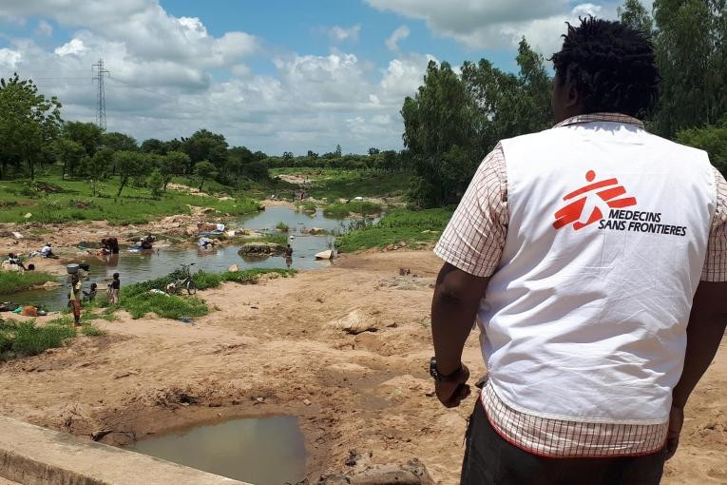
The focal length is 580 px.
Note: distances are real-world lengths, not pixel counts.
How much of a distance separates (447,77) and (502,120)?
4540 mm

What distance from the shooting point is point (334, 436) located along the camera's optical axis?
22.1 feet

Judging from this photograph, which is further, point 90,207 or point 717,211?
point 90,207

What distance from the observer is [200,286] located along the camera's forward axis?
49.9 feet

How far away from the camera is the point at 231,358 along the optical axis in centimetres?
918

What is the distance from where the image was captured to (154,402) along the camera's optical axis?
7.64 meters

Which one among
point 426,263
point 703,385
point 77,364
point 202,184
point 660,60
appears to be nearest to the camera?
point 703,385

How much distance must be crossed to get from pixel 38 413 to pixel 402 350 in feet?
17.6

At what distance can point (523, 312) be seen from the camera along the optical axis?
4.83 ft

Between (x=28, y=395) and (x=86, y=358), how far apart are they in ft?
4.92

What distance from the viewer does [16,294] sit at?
15773 millimetres

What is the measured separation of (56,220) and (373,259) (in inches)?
685

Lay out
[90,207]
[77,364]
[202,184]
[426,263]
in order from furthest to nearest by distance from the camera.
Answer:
[202,184] → [90,207] → [426,263] → [77,364]

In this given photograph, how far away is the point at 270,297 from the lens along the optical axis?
1485 centimetres

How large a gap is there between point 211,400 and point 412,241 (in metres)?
17.5

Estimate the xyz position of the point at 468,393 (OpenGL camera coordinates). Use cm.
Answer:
(35, -50, -192)

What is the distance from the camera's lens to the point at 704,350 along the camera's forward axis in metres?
1.67

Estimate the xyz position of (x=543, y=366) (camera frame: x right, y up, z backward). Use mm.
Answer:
(445, -307, -1431)

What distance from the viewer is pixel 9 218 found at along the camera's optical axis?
1091 inches

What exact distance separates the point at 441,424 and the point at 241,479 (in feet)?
7.36

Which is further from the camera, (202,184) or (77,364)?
(202,184)

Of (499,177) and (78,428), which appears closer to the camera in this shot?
(499,177)

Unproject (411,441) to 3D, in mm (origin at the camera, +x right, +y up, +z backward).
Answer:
(510, -2136, -6195)
